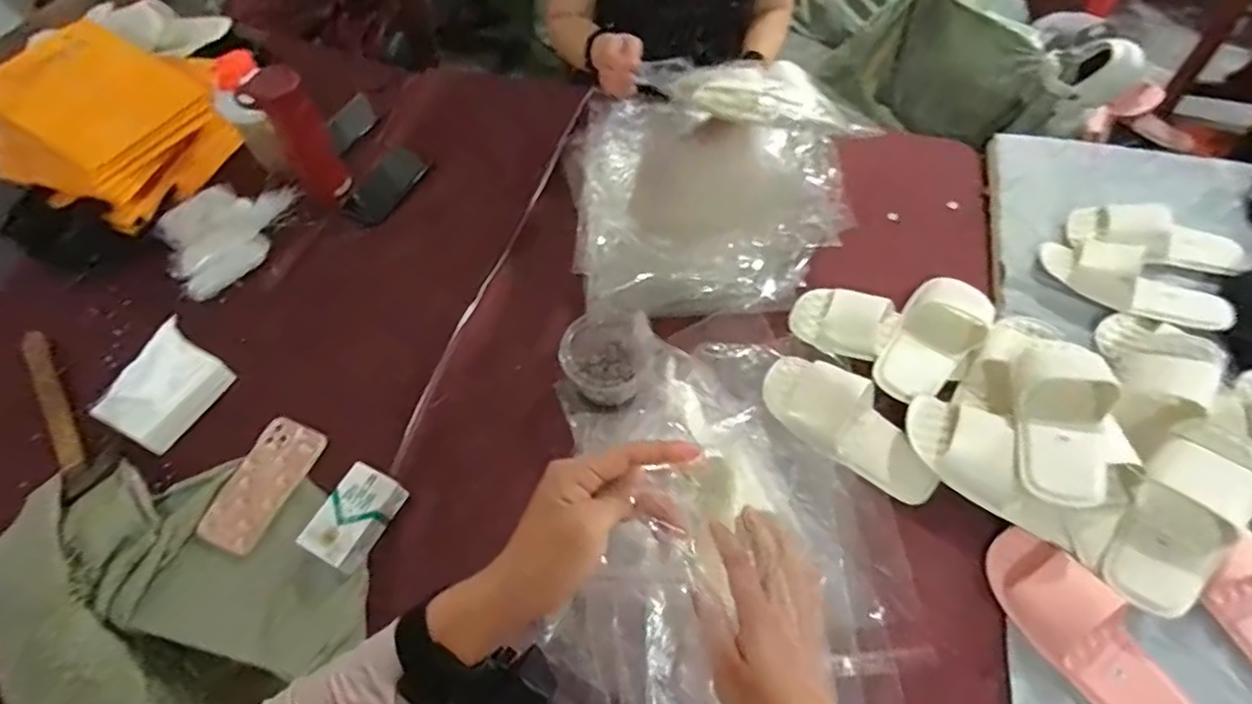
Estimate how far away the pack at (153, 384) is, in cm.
80.9
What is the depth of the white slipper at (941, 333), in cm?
82.8
